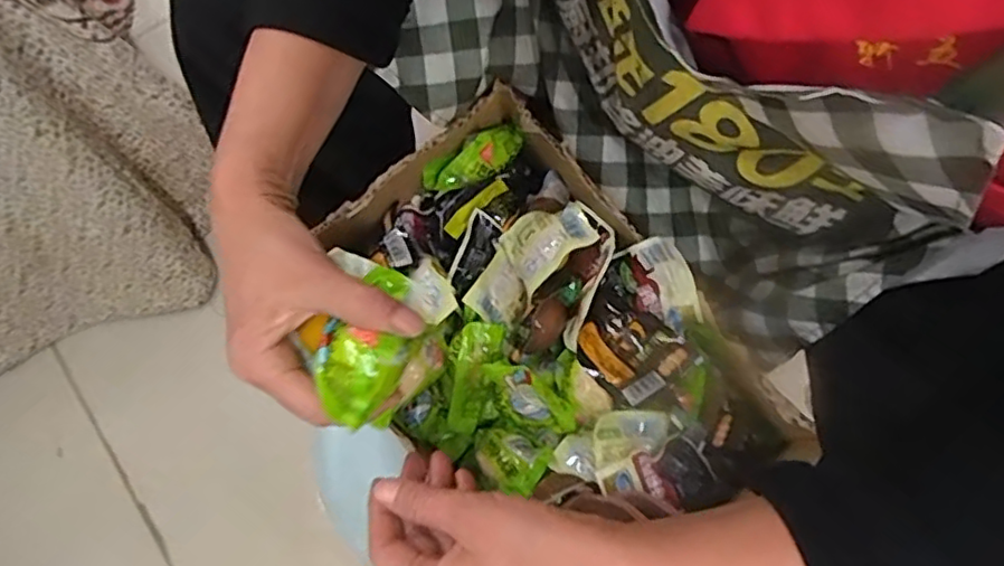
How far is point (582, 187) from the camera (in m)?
0.43
